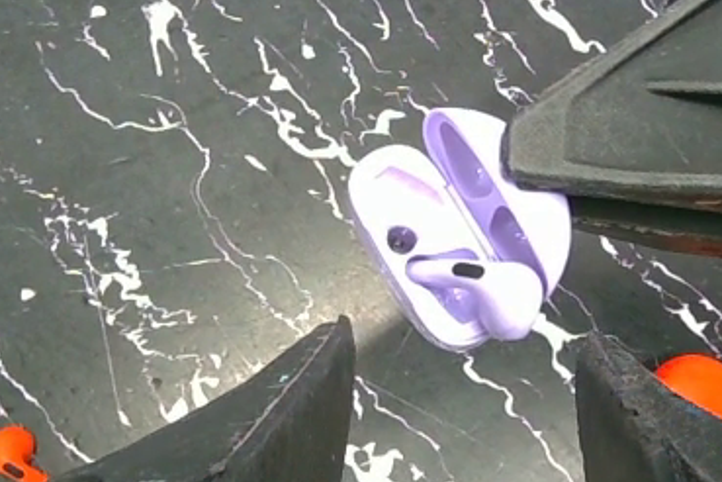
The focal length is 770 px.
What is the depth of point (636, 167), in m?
0.16
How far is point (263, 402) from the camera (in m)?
0.10
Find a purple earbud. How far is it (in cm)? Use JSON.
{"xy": [509, 292], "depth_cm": 15.7}
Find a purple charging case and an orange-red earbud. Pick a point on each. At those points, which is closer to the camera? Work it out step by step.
Purple charging case: at (443, 202), depth: about 17.2 cm
Orange-red earbud: at (8, 449), depth: about 26.8 cm
Compare the depths: 17.2 < 26.8
Answer: purple charging case
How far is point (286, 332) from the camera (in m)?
0.32
